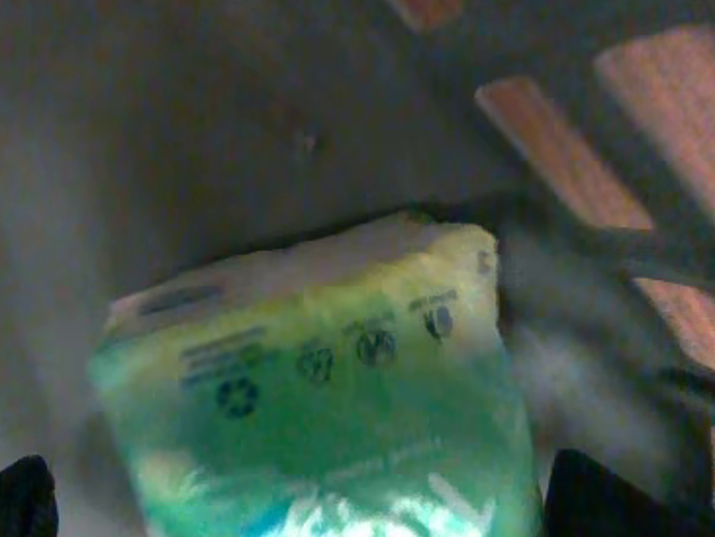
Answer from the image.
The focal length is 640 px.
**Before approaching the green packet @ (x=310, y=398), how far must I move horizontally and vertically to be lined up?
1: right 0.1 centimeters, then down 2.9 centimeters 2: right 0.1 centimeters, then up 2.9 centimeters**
2

